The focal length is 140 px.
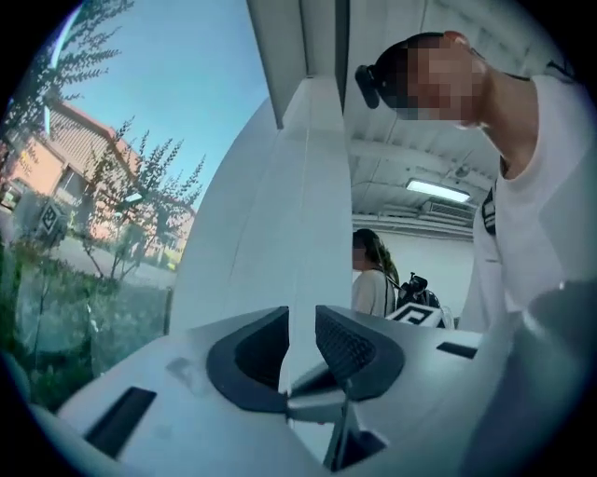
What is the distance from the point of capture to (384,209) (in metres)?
2.371

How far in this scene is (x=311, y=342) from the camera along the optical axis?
0.187 m

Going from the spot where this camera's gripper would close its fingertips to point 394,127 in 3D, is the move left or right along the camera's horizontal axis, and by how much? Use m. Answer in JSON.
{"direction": "right", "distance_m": 0.996}

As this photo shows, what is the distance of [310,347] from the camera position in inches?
7.23

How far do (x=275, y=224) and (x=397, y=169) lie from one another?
2123 millimetres

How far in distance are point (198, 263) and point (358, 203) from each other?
267.8 cm

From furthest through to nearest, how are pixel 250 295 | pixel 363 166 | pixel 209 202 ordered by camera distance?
pixel 363 166 > pixel 209 202 > pixel 250 295

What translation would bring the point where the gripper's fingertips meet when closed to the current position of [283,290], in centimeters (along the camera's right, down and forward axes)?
(-3.5, 3.3, 11.2)

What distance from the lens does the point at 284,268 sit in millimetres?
234

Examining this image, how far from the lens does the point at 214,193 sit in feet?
1.025

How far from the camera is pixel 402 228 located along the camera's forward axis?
8.008 ft

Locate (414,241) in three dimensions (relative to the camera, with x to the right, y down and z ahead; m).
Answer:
(2.329, 0.078, 2.394)

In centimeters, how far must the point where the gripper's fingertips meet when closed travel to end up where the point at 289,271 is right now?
12.4

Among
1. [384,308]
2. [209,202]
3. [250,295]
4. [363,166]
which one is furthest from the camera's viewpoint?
[363,166]

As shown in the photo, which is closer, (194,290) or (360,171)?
(194,290)

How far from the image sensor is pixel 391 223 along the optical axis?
2.281m

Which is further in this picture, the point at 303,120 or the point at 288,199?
the point at 303,120

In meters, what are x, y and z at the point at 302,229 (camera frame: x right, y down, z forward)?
(0.005, -0.015, 0.254)

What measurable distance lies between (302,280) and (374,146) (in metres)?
1.783

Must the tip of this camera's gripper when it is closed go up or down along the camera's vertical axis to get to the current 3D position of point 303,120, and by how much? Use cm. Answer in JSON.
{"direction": "up", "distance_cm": 44.0}

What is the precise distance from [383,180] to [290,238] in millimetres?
2215

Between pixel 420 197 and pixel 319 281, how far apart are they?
2.773 m

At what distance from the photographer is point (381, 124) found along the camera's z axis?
1.115 meters

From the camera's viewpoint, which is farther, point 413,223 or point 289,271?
point 413,223

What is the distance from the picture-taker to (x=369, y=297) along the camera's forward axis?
20.36 inches

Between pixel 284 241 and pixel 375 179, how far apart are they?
2.174m

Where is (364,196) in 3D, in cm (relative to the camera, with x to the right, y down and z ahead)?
(111.8, -72.8, 226.4)
